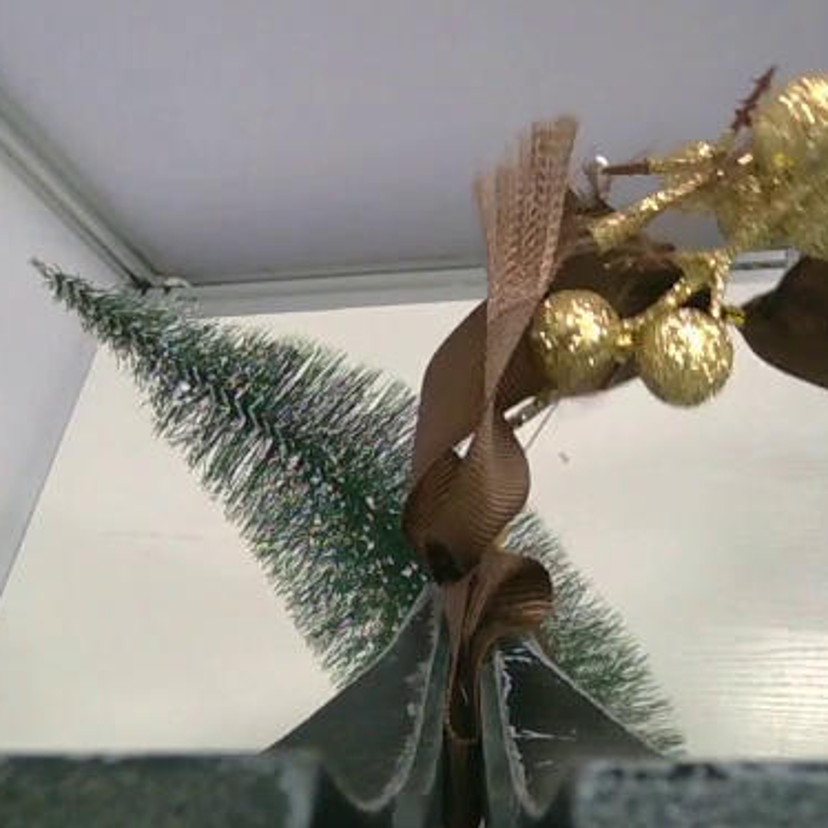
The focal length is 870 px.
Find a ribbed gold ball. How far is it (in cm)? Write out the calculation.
Pixel: (806, 127)
Edge pixels: (794, 82), (821, 162)
Apparent size = sqrt((821 - 794)^2 + (162 - 82)^2) = 84 px
Actual size: about 1.3 cm
Depth = focal length * actual size / apparent size = 870 * 1.3 / 84 = 13.5 cm
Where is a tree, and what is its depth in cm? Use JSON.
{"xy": [295, 432], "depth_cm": 28.7}
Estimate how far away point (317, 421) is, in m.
0.290
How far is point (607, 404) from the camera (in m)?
0.642
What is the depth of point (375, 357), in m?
0.730
